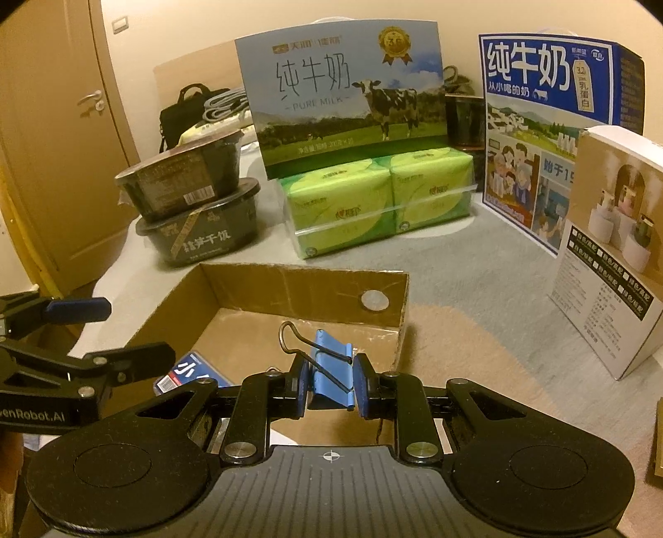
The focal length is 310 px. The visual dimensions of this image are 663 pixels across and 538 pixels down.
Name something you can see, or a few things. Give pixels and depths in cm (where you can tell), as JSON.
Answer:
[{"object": "pure-milk carton", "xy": [348, 108], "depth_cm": 35.4}, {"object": "blue milk carton", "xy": [551, 123], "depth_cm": 25.7}, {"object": "white product box", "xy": [617, 248]}, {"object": "blue binder clip", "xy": [329, 370], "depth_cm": 13.5}, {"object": "shallow cardboard tray", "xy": [289, 285], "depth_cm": 28.8}, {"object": "grey bench", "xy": [476, 265], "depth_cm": 33.8}]

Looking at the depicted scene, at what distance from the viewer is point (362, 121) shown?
0.37 metres

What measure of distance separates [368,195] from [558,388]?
11.66 inches

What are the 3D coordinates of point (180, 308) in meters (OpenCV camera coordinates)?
(-0.149, 0.022, 0.283)

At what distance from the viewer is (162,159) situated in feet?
1.13

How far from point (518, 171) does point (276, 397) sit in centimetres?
42.5

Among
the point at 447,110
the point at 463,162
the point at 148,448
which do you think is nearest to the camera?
the point at 148,448

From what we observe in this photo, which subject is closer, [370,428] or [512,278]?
[370,428]

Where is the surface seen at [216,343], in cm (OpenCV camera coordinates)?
(-11.6, 5.8, 29.8)

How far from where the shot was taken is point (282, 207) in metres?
0.40

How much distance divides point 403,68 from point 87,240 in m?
1.87

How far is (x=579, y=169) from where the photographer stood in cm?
18.9

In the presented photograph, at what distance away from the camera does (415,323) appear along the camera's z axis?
28.7 cm

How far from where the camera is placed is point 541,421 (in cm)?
5.8

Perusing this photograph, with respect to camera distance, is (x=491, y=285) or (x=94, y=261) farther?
(x=94, y=261)

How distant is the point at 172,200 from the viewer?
0.39 metres

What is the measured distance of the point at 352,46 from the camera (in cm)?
30.3

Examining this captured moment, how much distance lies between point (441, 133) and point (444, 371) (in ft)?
1.13
